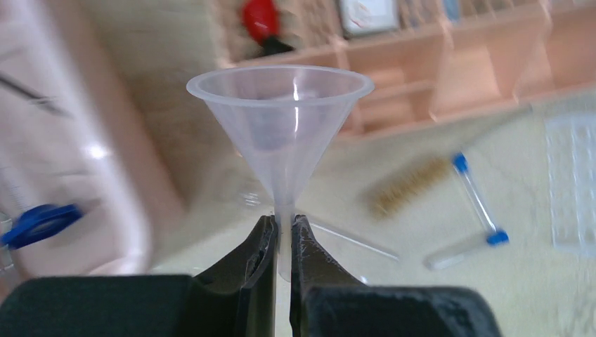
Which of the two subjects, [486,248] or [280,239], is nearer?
[280,239]

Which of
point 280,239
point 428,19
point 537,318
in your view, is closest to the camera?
point 280,239

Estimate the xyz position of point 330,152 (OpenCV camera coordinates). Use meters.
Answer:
(0.027, -0.018, 0.293)

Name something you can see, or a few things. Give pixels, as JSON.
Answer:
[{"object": "clear plastic funnel", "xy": [281, 119]}]

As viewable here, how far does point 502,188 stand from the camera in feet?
0.996

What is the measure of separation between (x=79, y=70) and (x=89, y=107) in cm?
3.9

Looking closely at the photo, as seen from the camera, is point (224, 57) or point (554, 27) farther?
point (554, 27)

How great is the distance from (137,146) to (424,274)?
0.297 m

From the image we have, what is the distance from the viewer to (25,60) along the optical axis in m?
0.276

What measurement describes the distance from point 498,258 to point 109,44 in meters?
0.433

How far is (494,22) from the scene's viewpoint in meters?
0.222

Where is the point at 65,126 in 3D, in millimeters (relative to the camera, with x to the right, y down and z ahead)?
(-219, -41, 275)

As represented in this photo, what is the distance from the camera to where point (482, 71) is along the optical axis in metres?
0.280

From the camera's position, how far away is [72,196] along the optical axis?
0.273 meters

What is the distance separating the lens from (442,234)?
29.7 cm

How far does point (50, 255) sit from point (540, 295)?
47.1 centimetres

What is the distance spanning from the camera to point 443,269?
0.296m

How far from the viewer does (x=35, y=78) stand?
0.275 meters
